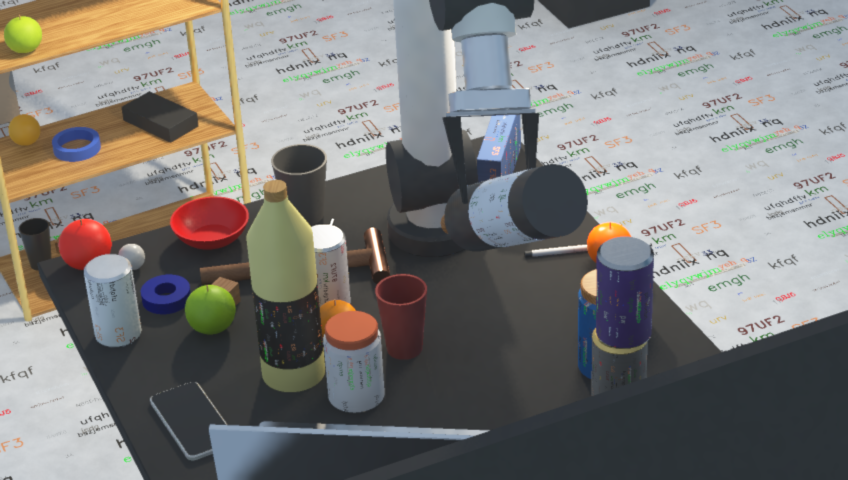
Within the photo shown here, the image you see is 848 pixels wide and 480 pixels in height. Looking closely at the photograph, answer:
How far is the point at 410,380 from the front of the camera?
2.703m

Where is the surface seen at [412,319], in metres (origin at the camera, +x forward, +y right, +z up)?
(2.695, -0.016, -0.109)

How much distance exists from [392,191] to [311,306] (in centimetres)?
37.3

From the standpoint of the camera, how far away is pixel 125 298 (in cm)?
274.7

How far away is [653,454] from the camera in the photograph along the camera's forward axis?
84.37 inches

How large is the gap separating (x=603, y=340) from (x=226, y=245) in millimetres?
835

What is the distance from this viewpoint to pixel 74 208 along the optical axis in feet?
14.784

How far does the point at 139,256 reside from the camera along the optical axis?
2.921 metres

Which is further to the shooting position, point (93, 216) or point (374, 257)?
point (93, 216)

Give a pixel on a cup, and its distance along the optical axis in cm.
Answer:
(303, 178), 295.3 cm

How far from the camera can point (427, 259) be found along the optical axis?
9.624 ft

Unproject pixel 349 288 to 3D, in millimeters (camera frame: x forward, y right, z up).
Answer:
(2834, -108, -70)

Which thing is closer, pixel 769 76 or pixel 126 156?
pixel 126 156

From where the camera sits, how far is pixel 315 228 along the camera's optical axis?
2.798 meters

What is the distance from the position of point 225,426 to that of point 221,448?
0.115 feet

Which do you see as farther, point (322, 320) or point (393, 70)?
point (393, 70)

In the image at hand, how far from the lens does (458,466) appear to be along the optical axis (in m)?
2.023

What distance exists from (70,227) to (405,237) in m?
0.498
